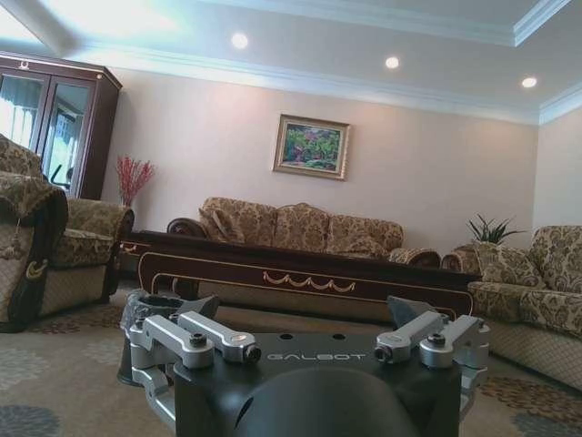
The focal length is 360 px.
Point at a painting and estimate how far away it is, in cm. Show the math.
Location: (311, 146)
Edge pixels: (277, 142), (346, 152)
Span in the image = √((346 - 277)² + (152 - 142)²) = 70 px
True span ≈ 77.6 cm
Distance = focal length × true span / span in the image = 360 × 77.6 / 70 = 399.1 cm
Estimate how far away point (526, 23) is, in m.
2.927
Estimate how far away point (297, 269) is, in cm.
175.6
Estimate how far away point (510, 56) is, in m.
3.255
